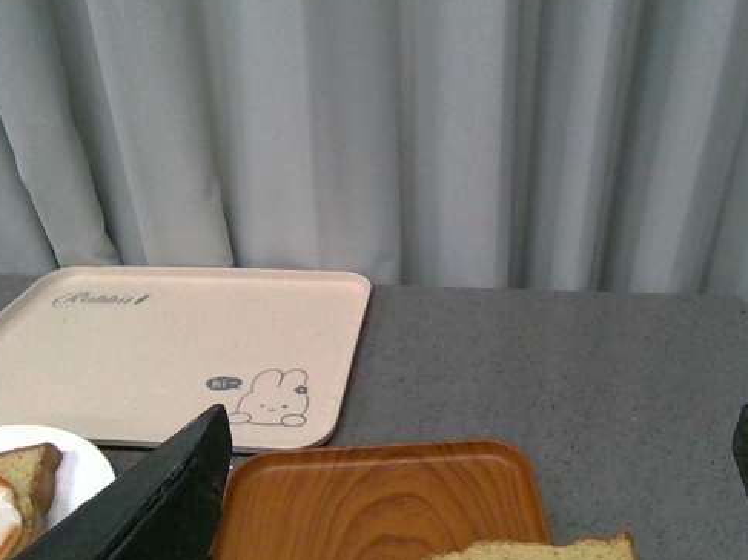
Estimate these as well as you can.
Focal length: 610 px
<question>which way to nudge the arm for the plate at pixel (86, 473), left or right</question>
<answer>left</answer>
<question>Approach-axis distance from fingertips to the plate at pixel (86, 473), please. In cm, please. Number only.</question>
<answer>21.6</answer>
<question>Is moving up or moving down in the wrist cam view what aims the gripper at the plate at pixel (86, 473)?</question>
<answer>down</answer>
